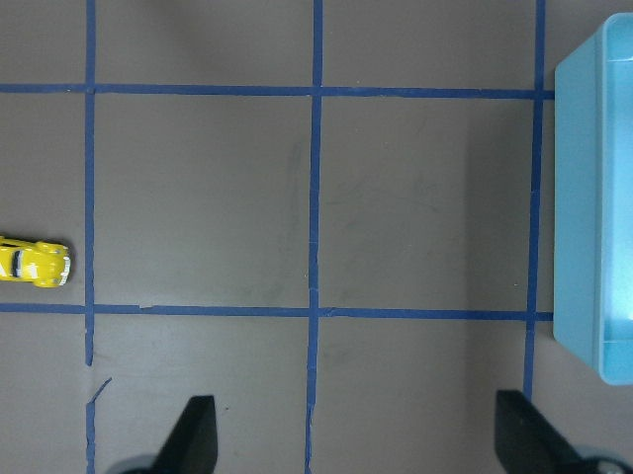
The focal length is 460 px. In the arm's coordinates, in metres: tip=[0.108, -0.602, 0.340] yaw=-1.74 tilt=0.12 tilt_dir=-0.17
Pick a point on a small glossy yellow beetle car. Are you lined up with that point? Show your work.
Small glossy yellow beetle car: pixel (41, 264)
Going straight down, the gripper lands at: (331, 293)
Error right in the picture: about -0.307 m
Error up in the picture: about 0.040 m
Picture right, in the arm's axes = (cos(yaw), sin(yaw)) = (cos(-1.74), sin(-1.74)) = (-0.168, -0.986)
Picture up, in the arm's axes = (-sin(yaw), cos(yaw)) = (0.986, -0.168)
Move = error right * picture right + error up * picture up = -0.307 * (-0.168, -0.986) + 0.040 * (0.986, -0.168) = (0.091, 0.296) m
Goal = tip + move = (0.108, -0.602) + (0.091, 0.296) = (0.199, -0.306) m
Distance to move = sqrt(0.091^2 + 0.296^2) = 0.310 m
Lined up (within 0.02 m)? 0.310 >= 0.02, so no
